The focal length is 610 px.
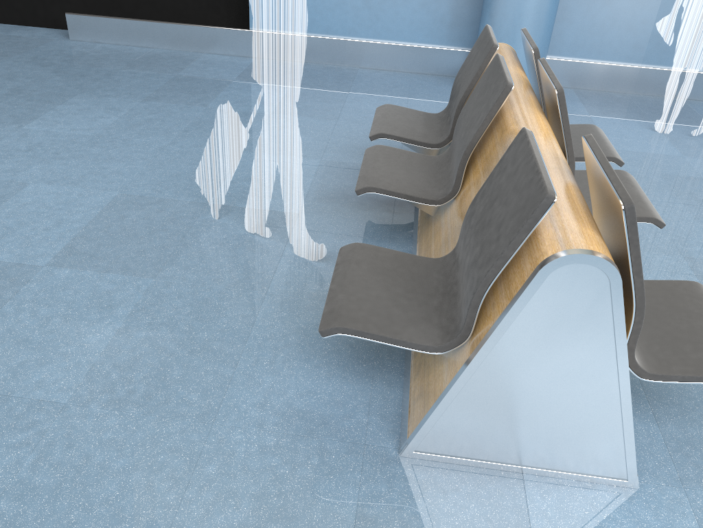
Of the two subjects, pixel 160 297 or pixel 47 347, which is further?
pixel 160 297

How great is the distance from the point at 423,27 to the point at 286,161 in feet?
11.3

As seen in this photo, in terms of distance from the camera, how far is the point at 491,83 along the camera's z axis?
8.31ft

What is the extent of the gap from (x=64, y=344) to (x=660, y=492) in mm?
2066

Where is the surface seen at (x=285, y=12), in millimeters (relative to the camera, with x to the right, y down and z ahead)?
(-250, -959, 2320)

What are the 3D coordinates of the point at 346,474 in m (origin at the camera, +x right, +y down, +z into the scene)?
(-0.02, 0.63, 1.83)

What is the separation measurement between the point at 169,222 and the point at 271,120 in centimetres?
82

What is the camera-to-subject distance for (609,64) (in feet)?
17.9

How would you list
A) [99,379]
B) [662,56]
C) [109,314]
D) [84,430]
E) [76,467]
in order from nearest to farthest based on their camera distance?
[76,467] → [84,430] → [99,379] → [109,314] → [662,56]

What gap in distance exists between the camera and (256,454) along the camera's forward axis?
6.13 ft

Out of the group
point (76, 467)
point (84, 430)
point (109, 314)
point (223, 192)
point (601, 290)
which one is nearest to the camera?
point (601, 290)

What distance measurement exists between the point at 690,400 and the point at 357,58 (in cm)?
439

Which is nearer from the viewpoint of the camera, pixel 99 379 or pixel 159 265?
pixel 99 379

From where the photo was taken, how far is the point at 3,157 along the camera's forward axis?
3.56 meters

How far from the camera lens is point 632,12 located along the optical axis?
17.1 ft

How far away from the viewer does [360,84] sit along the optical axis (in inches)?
207

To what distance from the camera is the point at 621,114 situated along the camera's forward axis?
198 inches

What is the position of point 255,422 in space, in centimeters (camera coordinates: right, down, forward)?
(-31, 51, 198)

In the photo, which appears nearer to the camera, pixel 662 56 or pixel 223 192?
pixel 223 192

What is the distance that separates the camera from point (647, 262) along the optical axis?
3.00 meters

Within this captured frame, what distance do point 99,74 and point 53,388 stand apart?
374 centimetres

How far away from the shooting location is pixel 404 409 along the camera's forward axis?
6.68 feet

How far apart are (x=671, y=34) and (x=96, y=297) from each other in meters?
4.19
